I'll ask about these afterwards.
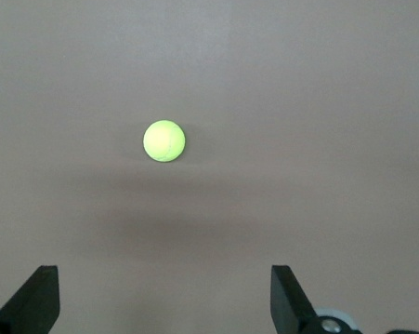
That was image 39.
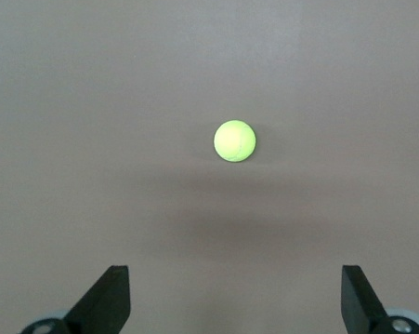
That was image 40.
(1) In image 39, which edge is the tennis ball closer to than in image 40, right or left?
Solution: left
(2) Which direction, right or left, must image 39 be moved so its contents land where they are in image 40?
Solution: right
